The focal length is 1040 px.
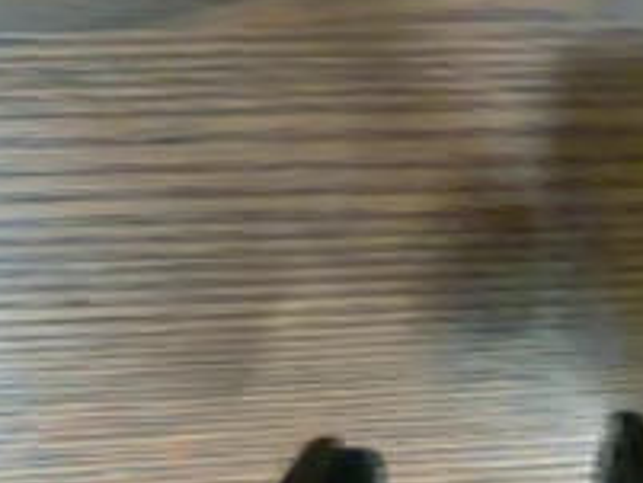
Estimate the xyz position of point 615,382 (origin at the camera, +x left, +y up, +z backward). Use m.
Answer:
(-0.032, -0.015, -0.111)

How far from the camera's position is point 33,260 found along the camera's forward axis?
0.335 ft

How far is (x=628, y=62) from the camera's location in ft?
0.30

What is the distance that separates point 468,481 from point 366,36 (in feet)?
0.18

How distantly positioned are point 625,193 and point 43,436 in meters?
0.07

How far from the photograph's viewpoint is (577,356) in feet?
0.36

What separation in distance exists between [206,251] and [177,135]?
13 mm

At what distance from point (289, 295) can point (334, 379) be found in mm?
11

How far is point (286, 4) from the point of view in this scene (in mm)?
88

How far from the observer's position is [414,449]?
0.12 meters

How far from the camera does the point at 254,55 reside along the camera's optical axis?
9.1 centimetres

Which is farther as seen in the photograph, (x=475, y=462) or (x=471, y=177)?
(x=475, y=462)

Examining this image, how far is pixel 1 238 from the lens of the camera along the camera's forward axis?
3.97 inches

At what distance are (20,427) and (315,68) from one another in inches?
1.98

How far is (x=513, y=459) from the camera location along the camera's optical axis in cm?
11.7

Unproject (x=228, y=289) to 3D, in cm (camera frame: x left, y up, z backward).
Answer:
(0.9, -0.4, -10.4)

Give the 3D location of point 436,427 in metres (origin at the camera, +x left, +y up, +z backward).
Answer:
(-0.013, -0.020, -0.114)

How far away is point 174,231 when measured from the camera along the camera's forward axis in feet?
0.33
